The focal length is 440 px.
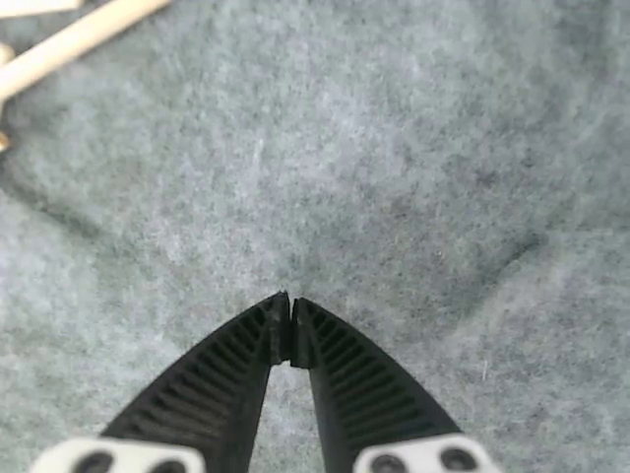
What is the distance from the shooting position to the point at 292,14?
0.112 meters

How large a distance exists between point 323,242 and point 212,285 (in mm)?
35

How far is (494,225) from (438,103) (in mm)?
37

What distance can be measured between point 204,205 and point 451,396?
0.311 feet

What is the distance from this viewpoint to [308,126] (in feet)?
0.389

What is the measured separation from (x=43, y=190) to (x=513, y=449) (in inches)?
6.37

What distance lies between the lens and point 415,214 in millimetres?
125

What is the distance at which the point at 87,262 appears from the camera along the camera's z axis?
0.416 feet

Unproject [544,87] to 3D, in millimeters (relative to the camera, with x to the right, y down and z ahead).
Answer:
(58, -39, 116)

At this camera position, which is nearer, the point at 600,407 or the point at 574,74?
the point at 574,74

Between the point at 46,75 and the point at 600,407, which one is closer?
the point at 46,75

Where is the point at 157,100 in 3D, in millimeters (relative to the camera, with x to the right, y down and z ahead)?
(-44, -36, 116)

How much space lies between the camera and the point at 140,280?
5.06 inches

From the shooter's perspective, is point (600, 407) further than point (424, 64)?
Yes

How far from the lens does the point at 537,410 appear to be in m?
0.140

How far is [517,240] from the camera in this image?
0.415ft

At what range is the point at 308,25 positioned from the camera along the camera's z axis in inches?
4.43

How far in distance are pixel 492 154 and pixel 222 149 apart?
0.073 meters

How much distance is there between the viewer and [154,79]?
0.115 metres

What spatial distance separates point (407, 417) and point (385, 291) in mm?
47

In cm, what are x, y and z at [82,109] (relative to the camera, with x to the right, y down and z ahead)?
(-6.3, -3.3, 11.7)
